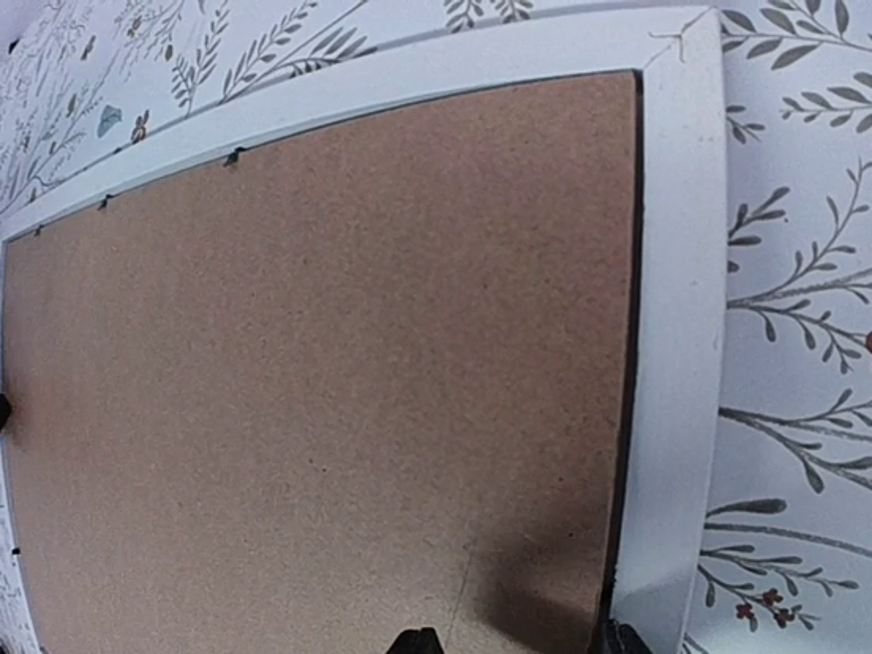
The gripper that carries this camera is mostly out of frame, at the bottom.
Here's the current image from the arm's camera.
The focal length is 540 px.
[request] Right or left: which way to slide the gripper toward the brown backing board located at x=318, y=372? Tell me briefly.
[reply] left
[request] The brown backing board: does the gripper go up or down in its camera picture to point straight at it? Tell me briefly.
[reply] Head up to aim at the brown backing board.
[request] how far is the brown backing board in front of gripper along the direction its pointing
Tell me briefly.
[reply] 5.4cm forward.
